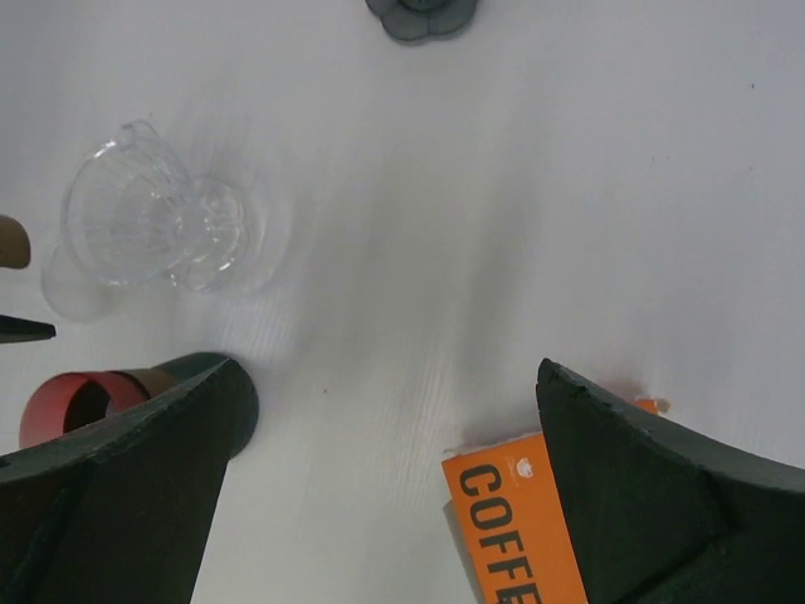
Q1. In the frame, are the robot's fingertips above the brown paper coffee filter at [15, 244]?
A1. no

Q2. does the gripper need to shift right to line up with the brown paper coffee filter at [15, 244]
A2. no

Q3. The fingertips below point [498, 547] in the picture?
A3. no

